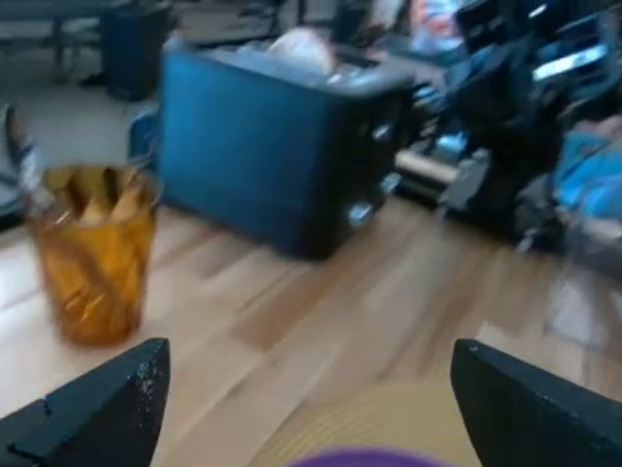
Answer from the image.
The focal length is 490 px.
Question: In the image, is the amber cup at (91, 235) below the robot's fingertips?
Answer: no

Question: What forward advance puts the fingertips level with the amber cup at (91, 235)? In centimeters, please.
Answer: ~19.4 cm

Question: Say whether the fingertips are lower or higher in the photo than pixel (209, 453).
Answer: higher

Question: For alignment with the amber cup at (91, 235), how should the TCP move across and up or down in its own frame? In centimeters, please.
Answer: left by 12.3 cm and down by 2.3 cm

